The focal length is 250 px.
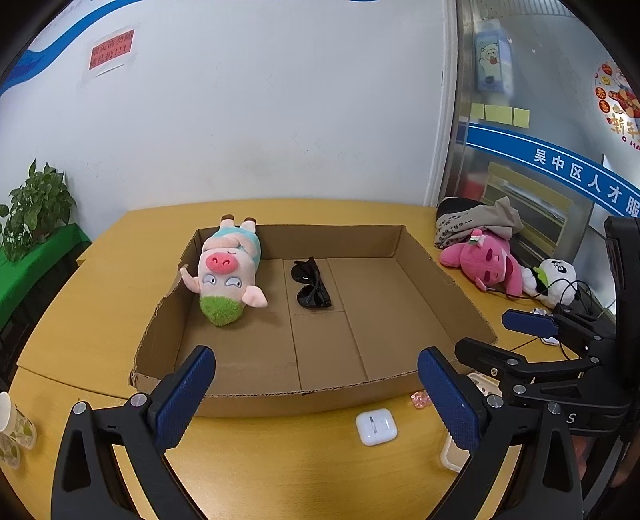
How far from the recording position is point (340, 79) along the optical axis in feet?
2.221

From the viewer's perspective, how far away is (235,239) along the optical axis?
376 mm

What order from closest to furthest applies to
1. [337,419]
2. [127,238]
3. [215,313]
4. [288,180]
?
[337,419] < [215,313] < [127,238] < [288,180]

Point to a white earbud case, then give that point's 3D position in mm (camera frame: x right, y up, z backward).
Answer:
(376,426), at (66, -165, -227)

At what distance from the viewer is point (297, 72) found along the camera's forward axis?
0.639 meters

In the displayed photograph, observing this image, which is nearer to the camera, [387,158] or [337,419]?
[337,419]

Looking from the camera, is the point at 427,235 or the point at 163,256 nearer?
the point at 163,256

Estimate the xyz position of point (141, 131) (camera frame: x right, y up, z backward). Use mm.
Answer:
(-655, 543, -625)

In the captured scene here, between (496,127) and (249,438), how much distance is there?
1.170 meters

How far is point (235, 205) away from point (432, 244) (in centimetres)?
67.5

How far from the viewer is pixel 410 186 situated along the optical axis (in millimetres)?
974

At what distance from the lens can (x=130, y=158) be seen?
67.0cm

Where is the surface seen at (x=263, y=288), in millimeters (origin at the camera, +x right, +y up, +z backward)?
(-94, -22, -434)

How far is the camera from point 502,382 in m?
0.097

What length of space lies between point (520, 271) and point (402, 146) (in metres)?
0.671

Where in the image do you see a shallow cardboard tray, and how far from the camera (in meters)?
[402, 382], 0.235 meters

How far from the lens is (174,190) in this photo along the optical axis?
0.798 m

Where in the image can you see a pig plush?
(228, 274)

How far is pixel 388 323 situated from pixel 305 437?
22.5cm

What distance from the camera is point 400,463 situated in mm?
203
